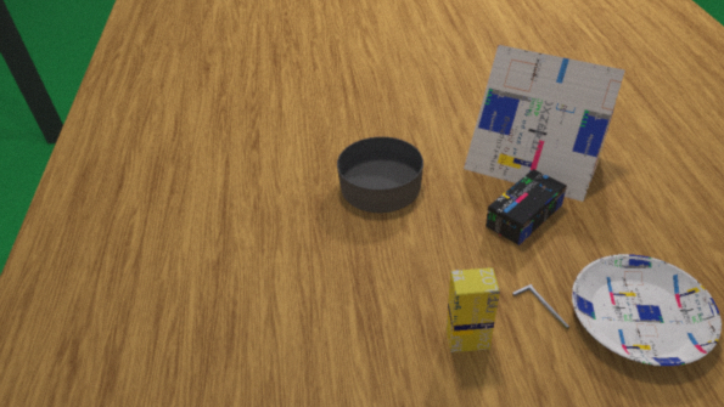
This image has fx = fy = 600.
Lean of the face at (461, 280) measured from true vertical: 90°
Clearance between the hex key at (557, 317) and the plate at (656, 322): 14 millimetres
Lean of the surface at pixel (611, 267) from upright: 52°
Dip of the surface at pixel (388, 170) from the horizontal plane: 0°
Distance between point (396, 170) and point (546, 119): 194 millimetres
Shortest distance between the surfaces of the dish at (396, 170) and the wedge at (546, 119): 61 millimetres
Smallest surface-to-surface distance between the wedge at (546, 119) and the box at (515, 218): 5 millimetres
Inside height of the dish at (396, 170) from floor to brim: 31 millimetres
